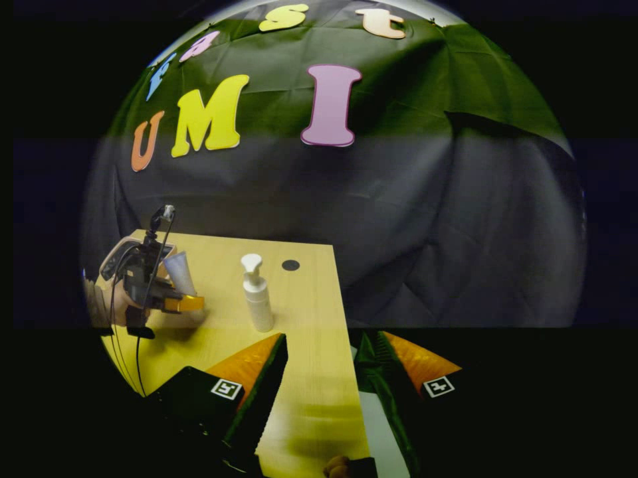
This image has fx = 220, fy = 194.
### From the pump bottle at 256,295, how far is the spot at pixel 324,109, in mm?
Approximately 652 millimeters.

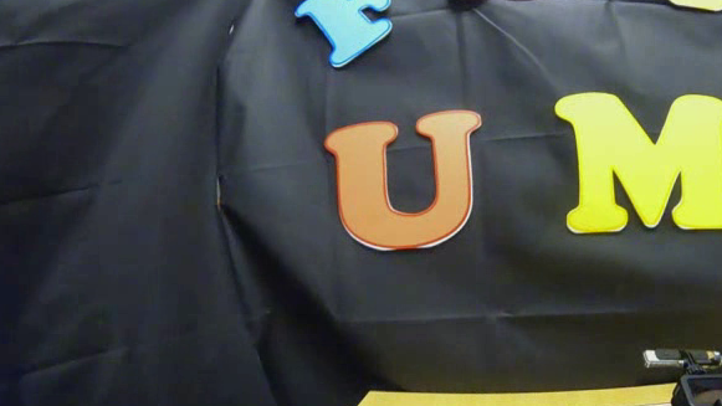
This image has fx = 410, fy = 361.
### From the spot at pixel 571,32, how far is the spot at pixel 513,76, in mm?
Approximately 162 millimeters.

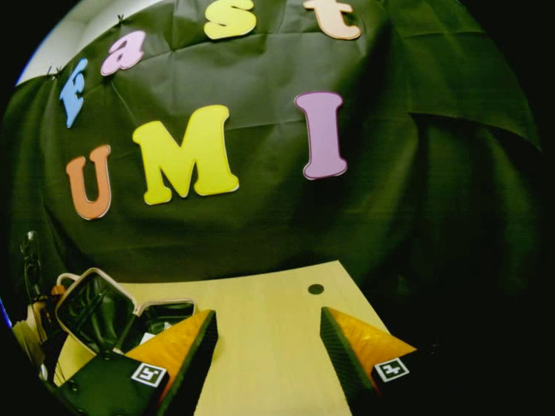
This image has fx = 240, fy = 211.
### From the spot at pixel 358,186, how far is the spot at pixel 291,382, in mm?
Approximately 766 millimeters.

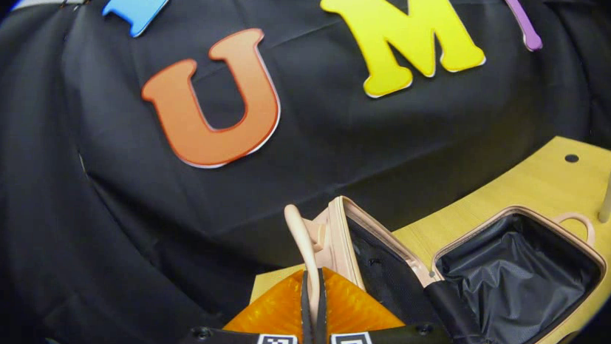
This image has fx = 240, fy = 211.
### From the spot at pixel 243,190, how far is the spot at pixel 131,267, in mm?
Approximately 362 millimeters.

